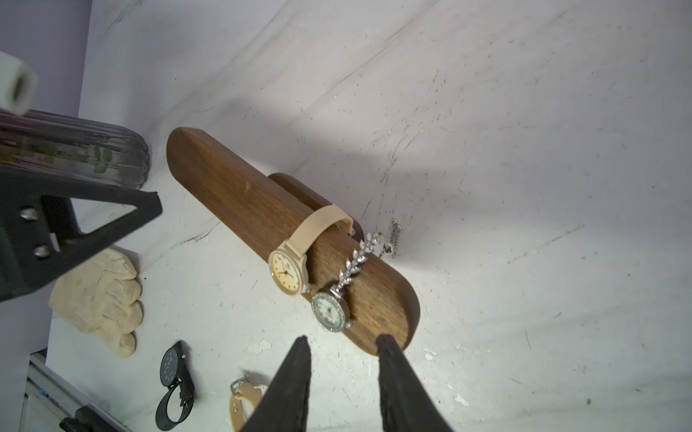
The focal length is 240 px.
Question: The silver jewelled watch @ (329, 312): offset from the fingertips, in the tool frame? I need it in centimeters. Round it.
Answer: 1 centimeter left, 3 centimeters down, 5 centimeters forward

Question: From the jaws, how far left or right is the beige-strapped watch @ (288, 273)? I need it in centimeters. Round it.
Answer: 4 centimeters left

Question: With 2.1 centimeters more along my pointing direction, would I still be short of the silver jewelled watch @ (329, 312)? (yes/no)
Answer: yes

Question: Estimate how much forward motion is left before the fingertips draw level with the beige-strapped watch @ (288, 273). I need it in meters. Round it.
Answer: 0.06 meters

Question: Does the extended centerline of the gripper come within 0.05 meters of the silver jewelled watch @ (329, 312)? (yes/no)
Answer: yes

